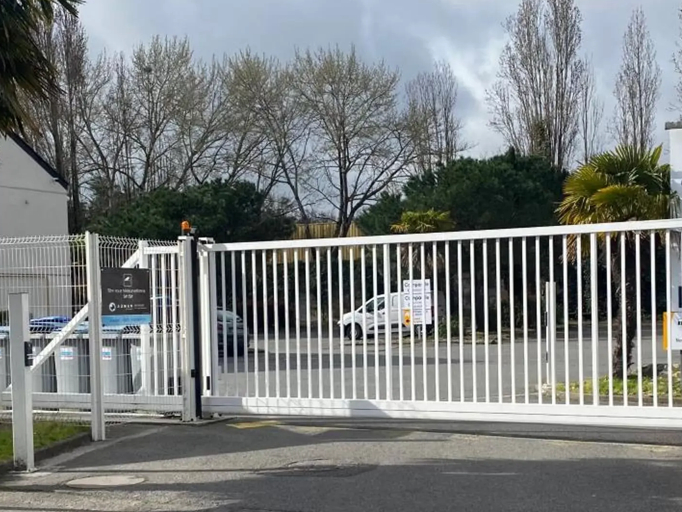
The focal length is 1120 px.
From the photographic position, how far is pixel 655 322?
1009 cm

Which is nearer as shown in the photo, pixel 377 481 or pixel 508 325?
pixel 377 481

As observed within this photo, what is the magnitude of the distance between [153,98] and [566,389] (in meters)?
34.4

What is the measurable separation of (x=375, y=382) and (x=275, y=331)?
5.12 ft

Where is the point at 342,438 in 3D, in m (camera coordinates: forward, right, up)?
(11.13, 0.02, -1.82)

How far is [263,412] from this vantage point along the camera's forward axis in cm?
1235

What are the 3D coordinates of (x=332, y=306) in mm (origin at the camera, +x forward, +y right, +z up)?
(12091, -88, -545)

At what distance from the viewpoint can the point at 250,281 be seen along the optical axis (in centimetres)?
1254

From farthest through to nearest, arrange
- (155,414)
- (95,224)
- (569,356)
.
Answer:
1. (95,224)
2. (155,414)
3. (569,356)

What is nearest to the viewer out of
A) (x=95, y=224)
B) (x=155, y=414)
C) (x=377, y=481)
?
(x=377, y=481)

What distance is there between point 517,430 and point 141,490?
4.01 meters

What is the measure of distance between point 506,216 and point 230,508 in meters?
27.2

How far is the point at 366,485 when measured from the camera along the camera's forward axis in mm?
8919

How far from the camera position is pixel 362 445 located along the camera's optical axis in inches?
420

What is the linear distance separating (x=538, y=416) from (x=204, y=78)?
34.1 metres

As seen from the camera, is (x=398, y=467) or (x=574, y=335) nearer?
(x=398, y=467)

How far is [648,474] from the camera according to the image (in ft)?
29.0

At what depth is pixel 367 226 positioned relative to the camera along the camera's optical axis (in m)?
39.7

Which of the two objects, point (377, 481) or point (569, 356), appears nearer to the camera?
point (377, 481)

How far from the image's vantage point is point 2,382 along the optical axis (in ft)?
45.8

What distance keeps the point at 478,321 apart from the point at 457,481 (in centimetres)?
264

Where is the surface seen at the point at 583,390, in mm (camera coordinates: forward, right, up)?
(11000, 2428, -1341)

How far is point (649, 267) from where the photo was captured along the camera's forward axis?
1019cm
